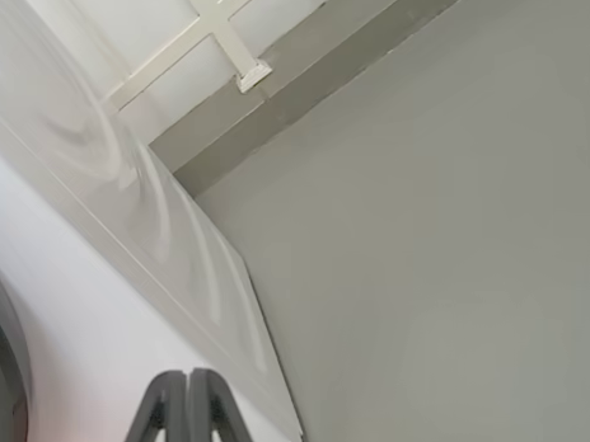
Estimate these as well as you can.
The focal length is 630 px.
(1) How much distance lies between pixel [206, 144] and pixel [549, 376], point to point? In mm, please. Roughly is fine.
Solution: Approx. 892 millimetres
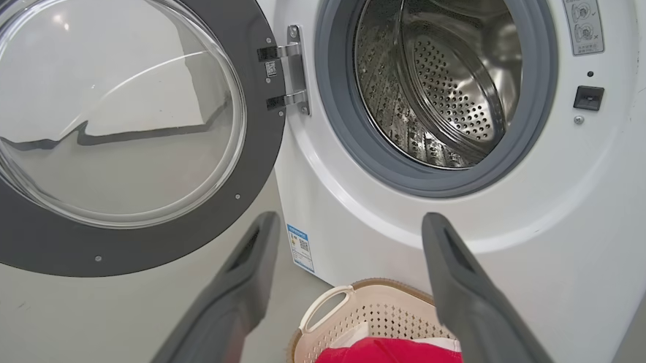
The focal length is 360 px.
(2) How much distance lies between pixel [75, 199] and pixel [256, 242], point to point? In mm, please. Roughly is fine.
Solution: Approx. 480 millimetres
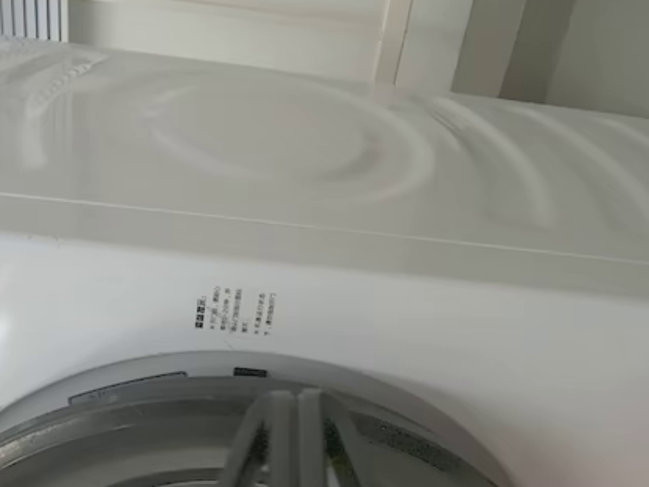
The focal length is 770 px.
(3) How much distance lies between pixel [204, 202] and pixel [72, 270], point to point? In mm, please. Roughly is fine.
Solution: Approx. 102 millimetres
